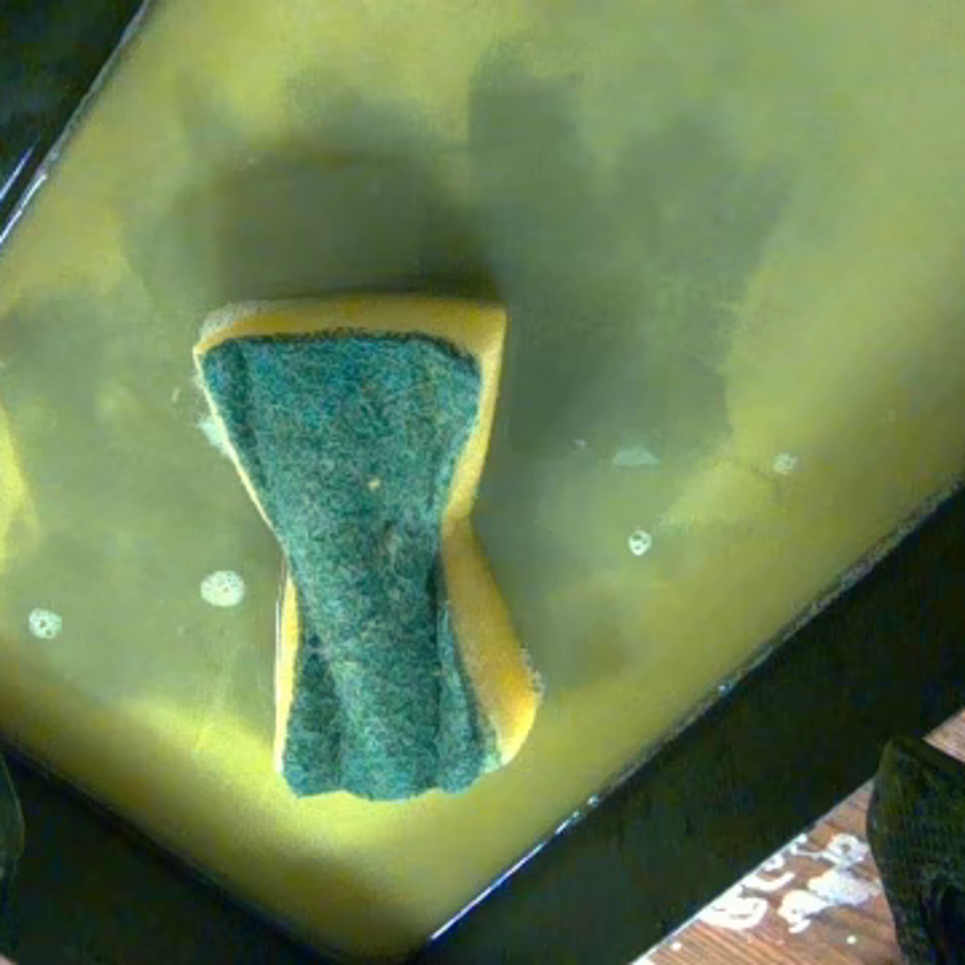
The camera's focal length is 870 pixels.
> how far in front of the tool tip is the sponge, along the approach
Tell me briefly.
0.056 meters forward.
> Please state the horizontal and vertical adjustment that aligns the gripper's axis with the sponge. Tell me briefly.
Just 0.014 meters left and 0.028 meters up.
